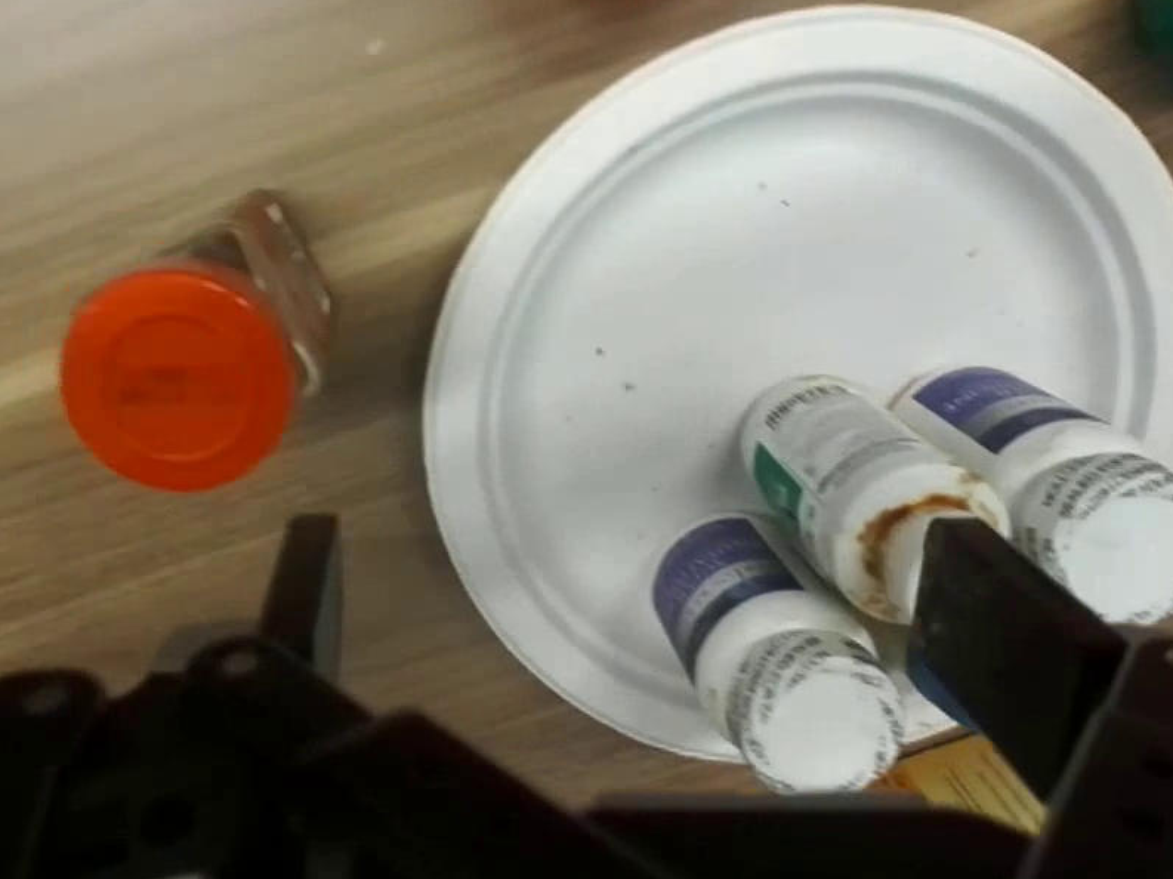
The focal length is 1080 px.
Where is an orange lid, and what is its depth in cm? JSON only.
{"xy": [178, 366], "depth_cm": 20.2}
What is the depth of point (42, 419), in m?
0.316
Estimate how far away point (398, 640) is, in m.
0.342
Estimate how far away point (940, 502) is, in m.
0.244
